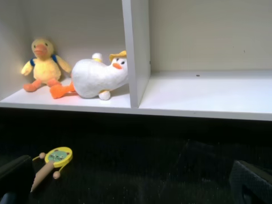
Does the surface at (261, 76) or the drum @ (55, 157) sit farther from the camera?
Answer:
The surface at (261, 76).
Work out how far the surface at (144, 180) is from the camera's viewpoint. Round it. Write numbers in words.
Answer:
Twelve inches.
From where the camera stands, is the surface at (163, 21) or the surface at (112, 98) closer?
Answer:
The surface at (112, 98).
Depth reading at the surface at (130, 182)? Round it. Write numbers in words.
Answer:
Eleven inches.
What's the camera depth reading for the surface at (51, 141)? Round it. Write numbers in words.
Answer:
Fifteen inches.
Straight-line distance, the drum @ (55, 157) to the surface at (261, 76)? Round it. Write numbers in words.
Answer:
Eighteen inches.
